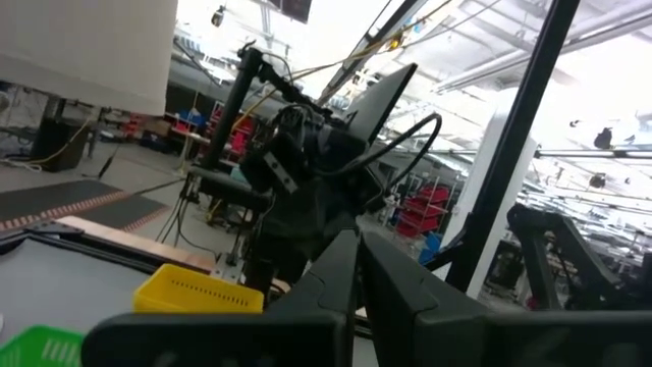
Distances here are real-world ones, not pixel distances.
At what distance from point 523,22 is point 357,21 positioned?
5.409 ft

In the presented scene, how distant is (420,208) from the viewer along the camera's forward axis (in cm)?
498.9

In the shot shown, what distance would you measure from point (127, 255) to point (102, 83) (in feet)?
1.51

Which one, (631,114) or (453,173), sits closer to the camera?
(631,114)

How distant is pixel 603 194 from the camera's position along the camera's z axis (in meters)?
4.28

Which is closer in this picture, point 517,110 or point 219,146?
point 517,110

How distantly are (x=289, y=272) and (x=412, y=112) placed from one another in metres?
4.59

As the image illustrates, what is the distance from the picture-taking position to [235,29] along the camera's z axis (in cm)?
482.7

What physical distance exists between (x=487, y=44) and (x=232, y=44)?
3461mm

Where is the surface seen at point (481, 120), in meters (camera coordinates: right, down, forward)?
(2.081, -0.898, 4.482)

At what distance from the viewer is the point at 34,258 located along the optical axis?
0.48 metres

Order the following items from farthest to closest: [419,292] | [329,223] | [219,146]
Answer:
1. [219,146]
2. [329,223]
3. [419,292]

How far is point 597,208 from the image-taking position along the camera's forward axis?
4.36 metres

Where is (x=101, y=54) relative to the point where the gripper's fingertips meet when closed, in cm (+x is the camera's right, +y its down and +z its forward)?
(-16.2, -10.7, 10.8)

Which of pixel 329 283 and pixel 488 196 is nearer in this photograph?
pixel 329 283

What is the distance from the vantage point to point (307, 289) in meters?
0.07

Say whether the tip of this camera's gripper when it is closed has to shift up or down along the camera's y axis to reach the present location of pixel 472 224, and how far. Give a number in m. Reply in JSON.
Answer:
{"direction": "down", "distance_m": 0.052}

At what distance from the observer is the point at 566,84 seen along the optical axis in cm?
364.1

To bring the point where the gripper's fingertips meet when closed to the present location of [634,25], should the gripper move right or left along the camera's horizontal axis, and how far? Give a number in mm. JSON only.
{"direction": "right", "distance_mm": 2333}

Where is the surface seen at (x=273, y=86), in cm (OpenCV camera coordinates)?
(-18.2, -33.1, 108.5)

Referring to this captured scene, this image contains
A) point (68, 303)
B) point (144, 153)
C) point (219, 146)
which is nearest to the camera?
point (68, 303)

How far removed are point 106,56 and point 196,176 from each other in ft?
2.67

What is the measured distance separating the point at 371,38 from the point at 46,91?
3.27 meters

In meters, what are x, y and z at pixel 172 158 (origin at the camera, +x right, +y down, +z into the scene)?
(-2.644, -0.476, 5.562)

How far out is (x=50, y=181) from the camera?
3.18m

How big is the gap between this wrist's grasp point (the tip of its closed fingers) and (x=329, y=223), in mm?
212

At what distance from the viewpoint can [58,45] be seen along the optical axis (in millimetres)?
196
